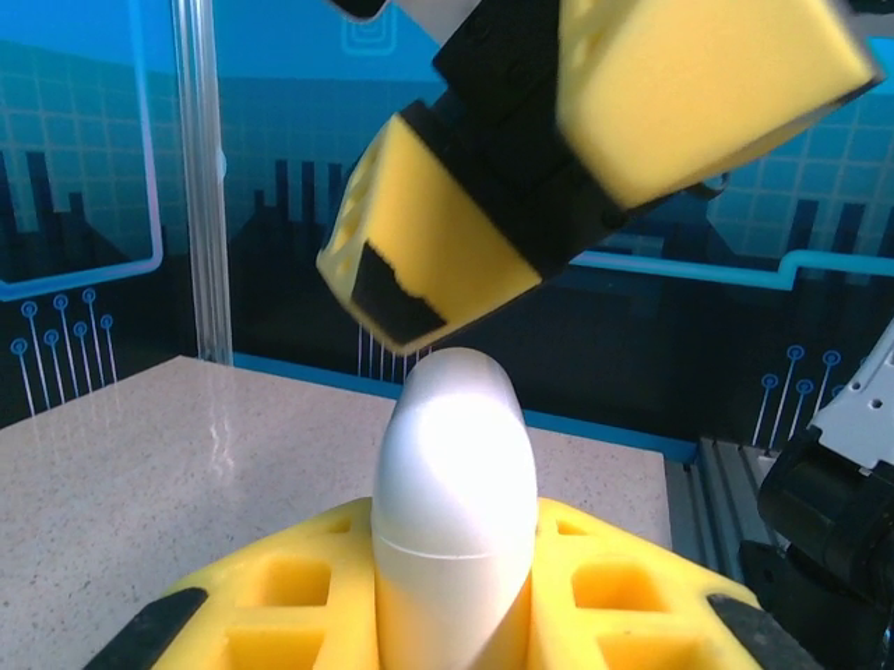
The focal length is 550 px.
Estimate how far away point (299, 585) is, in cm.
6.9
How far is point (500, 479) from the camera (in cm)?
6.3
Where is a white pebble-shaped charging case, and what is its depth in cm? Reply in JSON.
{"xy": [454, 476], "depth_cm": 6.2}
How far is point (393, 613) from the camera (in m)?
0.06
